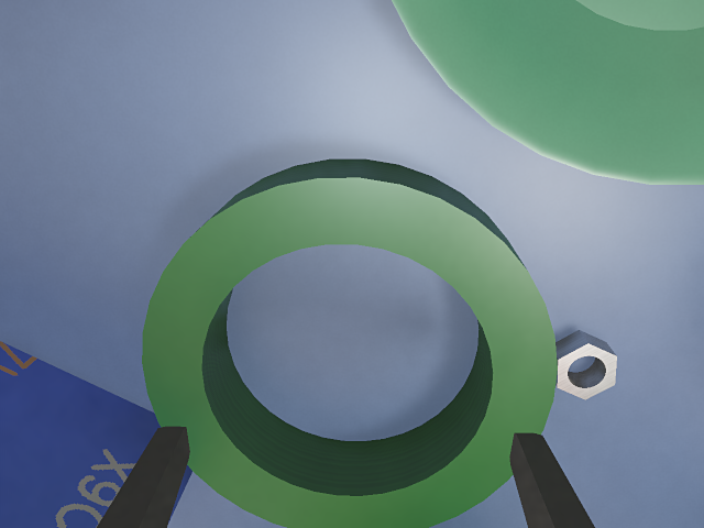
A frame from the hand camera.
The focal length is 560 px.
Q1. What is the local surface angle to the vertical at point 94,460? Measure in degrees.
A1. Roughly 0°

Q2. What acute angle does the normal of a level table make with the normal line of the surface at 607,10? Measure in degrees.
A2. Roughly 0°

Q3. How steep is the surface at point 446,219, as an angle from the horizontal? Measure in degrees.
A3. Roughly 0°

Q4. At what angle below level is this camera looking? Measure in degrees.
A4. Roughly 69°

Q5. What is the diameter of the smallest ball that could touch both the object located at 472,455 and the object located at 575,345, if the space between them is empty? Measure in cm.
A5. Roughly 0.5 cm

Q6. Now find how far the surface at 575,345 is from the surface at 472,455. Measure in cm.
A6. Roughly 4.2 cm

